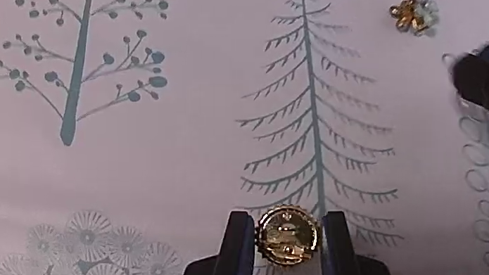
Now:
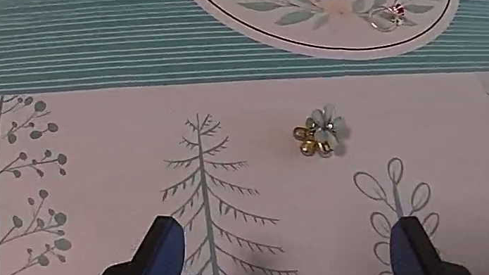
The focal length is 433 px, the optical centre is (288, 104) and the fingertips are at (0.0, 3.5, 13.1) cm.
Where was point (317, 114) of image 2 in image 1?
out of view
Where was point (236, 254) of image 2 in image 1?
[336, 107]
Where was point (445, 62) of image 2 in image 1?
out of view
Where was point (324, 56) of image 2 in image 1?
out of view
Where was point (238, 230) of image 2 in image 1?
[339, 85]
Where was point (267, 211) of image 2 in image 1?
[366, 71]
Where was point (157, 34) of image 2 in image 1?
out of view
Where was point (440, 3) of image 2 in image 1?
out of view
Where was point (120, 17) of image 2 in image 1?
out of view
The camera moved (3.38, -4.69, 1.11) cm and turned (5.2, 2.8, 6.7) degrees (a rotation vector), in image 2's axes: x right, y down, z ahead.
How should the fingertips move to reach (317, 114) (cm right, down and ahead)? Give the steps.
In image 1: out of view, so can't triangulate
Depth by eye: about 21.3 cm
Right of the camera = (x - centre x) * depth / focal length = (317 - 288) * 21.3 / 433 = 1.4 cm
Down from the camera = (y - centre y) * depth / focal length = (114 - 104) * 21.3 / 433 = 0.5 cm
Offset = (right, down, depth) - fingertips = (1.4, 0.5, 21.3) - (0.0, 3.5, 13.1) = (1.4, -3.0, 8.2) cm
Between the fingers? no
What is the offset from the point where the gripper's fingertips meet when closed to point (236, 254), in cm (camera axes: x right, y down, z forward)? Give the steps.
In image 1: (336, 107)
Lens distortion: too large to triangulate
Depth by eye: about 17.1 cm
Right of the camera: about -2.1 cm
Down from the camera: about 6.2 cm
Offset = (right, down, depth) - fingertips = (-2.1, 6.2, 17.1) - (0.0, 3.5, 13.1) = (-2.1, 2.7, 4.0) cm
Between the fingers? no
